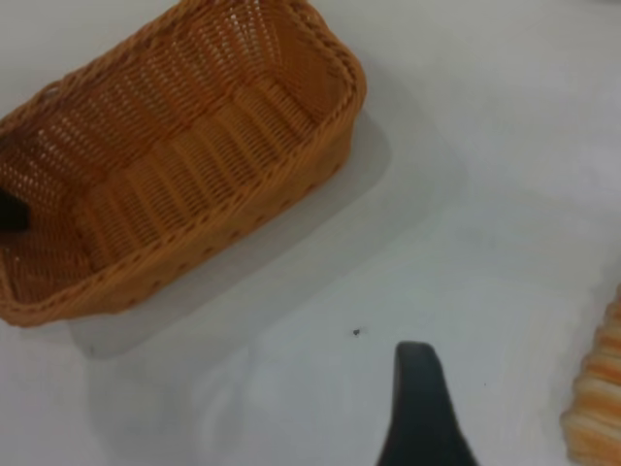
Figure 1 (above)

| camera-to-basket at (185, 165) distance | 19.3 inches |
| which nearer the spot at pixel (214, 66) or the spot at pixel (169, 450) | The spot at pixel (169, 450) |
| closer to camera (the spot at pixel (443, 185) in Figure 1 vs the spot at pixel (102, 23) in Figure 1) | The spot at pixel (443, 185) in Figure 1 |
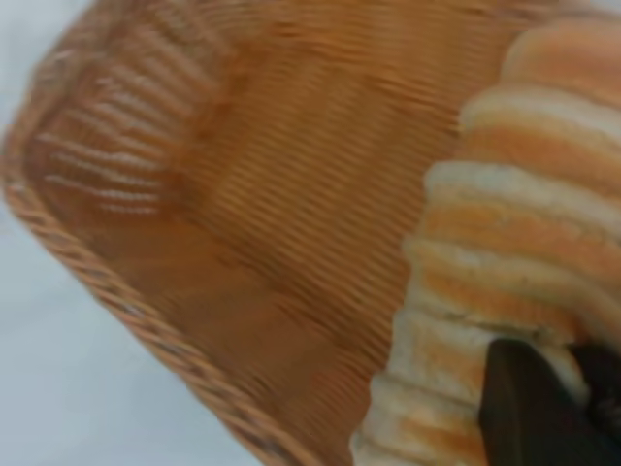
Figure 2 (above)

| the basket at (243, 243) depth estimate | 13.0 inches |
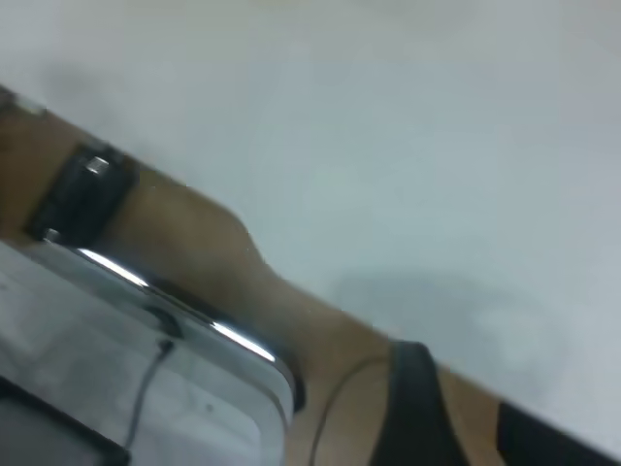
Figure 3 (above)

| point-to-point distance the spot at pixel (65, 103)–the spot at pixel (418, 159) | 9.9 inches |
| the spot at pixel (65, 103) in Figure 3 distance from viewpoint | 16.6 inches |
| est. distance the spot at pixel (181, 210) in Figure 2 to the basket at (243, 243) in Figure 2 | 1.9 inches |
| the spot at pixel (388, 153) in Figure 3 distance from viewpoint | 16.0 inches |
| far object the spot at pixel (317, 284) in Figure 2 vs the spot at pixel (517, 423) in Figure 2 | The spot at pixel (317, 284) in Figure 2 |
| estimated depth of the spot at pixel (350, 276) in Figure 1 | 16.7 inches |
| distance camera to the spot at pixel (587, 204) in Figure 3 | 15.6 inches |
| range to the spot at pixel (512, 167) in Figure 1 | 16.9 inches |
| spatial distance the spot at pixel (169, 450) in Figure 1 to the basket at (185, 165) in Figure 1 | 8.8 inches |
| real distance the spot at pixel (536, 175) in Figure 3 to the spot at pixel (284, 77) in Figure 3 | 7.2 inches |
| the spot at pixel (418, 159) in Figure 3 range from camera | 15.9 inches |
